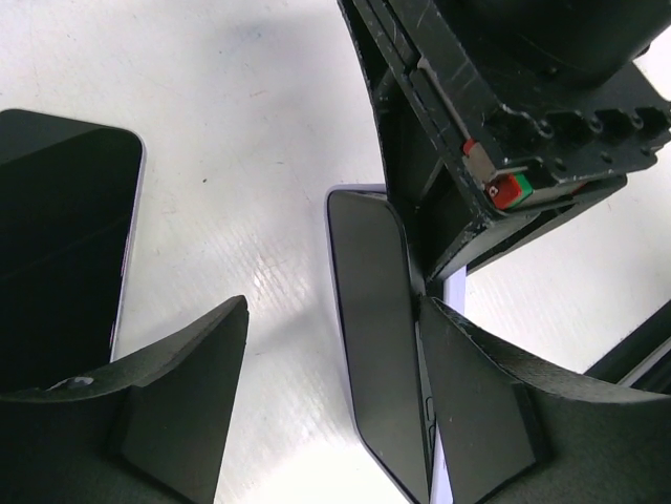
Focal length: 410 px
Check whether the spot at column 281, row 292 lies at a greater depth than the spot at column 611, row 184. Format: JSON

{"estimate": true}

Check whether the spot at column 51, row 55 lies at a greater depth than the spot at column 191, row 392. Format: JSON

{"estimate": true}

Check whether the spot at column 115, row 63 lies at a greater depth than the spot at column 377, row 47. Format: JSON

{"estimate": true}

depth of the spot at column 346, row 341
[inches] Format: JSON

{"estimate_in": 8.2}

